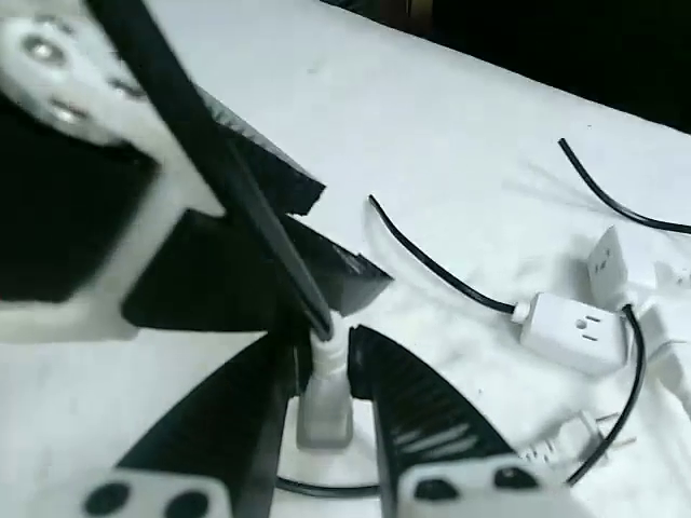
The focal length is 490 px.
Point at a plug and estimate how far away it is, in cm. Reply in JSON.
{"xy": [577, 335], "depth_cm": 24.4}
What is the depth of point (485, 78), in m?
0.44
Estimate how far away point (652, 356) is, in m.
0.24
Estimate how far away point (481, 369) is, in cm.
25.2
